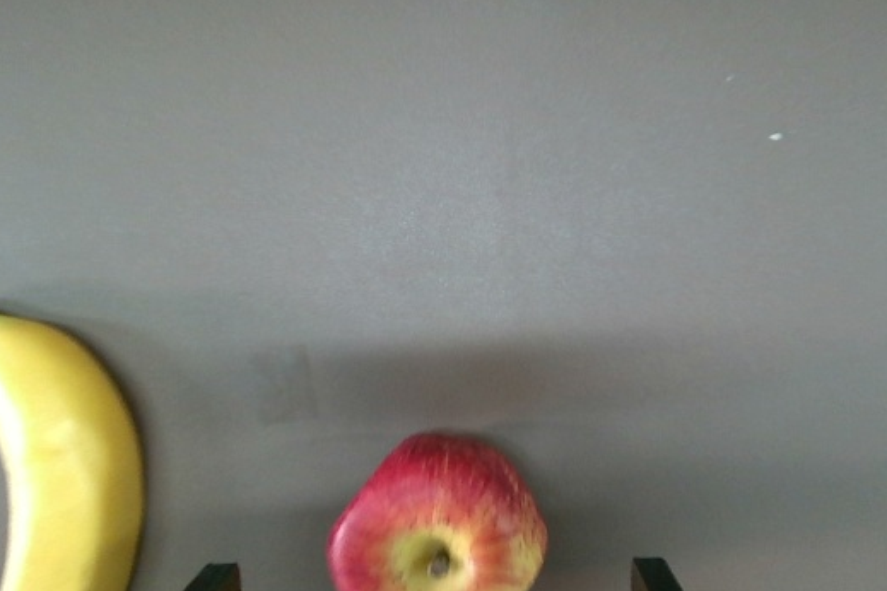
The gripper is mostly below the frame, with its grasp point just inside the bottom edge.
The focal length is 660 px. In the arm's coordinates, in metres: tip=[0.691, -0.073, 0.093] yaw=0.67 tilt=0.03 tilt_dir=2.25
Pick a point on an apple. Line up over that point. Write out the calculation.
Apple: pixel (436, 549)
Where the gripper would land: (449, 514)
Error right in the picture ~ -0.005 m
Error up in the picture ~ -0.014 m
Picture right, in the arm's axes = (cos(yaw), sin(yaw)) = (cos(0.67), sin(0.67)) = (0.784, 0.621)
Picture up, in the arm's axes = (-sin(yaw), cos(yaw)) = (-0.621, 0.784)
Move = error right * picture right + error up * picture up = -0.005 * (0.784, 0.621) + (-0.014) * (-0.621, 0.784) = (0.005, -0.014) m
New position = tip + move = (0.691, -0.073) + (0.005, -0.014) = (0.696, -0.087) m
Distance to move = sqrt(0.005**2 + (-0.014)**2) = 0.015 m
Lined up before moving (within 0.02 m)? 0.015 < 0.02, so yes
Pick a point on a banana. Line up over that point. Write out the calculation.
Banana: pixel (53, 491)
Where the gripper would land: (449, 514)
Error right in the picture ~ -0.140 m
Error up in the picture ~ 0.002 m
Picture right, in the arm's axes = (cos(yaw), sin(yaw)) = (cos(0.67), sin(0.67)) = (0.784, 0.621)
Picture up, in the arm's axes = (-sin(yaw), cos(yaw)) = (-0.621, 0.784)
Move = error right * picture right + error up * picture up = -0.140 * (0.784, 0.621) + 0.002 * (-0.621, 0.784) = (-0.111, -0.085) m
New position = tip + move = (0.691, -0.073) + (-0.111, -0.085) = (0.580, -0.158) m
Distance to move = sqrt((-0.111)**2 + (-0.085)**2) = 0.140 m
Lined up before moving (within 0.02 m)? 0.140 >= 0.02, so no
